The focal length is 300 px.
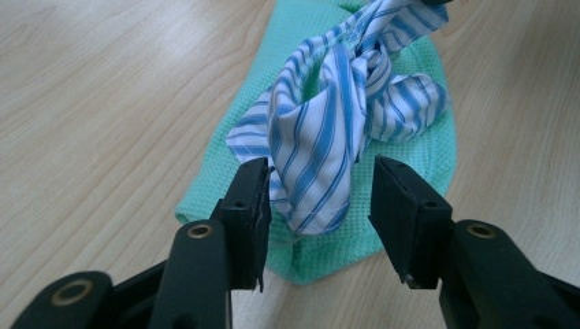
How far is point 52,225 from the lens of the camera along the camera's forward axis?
155mm

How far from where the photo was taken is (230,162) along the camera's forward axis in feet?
0.516

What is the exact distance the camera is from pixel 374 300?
5.22 inches

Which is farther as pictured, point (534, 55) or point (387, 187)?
point (534, 55)

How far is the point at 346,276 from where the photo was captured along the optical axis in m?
0.138

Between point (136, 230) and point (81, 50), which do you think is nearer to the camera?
point (136, 230)

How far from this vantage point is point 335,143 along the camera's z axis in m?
0.090

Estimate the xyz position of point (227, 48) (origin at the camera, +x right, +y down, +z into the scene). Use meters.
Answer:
(-0.043, -0.080, 0.206)

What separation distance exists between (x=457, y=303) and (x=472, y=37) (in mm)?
203

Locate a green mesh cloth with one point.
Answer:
(432, 162)

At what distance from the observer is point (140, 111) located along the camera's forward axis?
0.185 metres

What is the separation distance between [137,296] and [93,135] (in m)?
0.151

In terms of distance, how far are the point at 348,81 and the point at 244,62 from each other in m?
0.125

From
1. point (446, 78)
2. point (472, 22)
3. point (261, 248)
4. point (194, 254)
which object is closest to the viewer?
point (194, 254)

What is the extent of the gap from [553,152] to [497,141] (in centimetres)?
2.9

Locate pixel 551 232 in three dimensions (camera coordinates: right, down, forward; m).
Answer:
(0.128, 0.033, 0.143)

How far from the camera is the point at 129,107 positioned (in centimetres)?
18.7

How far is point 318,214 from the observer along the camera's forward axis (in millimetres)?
97
